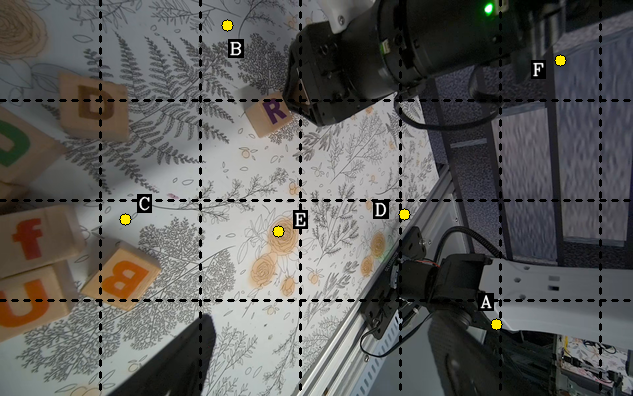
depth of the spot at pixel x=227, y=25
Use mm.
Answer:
It's 216 millimetres away.
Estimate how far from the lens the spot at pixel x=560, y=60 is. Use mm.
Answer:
Approximately 351 millimetres.
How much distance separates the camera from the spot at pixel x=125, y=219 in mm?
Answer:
About 167 millimetres from the camera.
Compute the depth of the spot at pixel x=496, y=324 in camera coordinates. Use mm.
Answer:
Maybe 266 millimetres.
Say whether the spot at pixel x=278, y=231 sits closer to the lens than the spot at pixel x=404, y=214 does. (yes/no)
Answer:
yes
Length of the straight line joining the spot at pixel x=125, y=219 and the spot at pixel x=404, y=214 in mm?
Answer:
399 millimetres
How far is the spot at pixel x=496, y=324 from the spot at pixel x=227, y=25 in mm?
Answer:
About 427 millimetres apart.
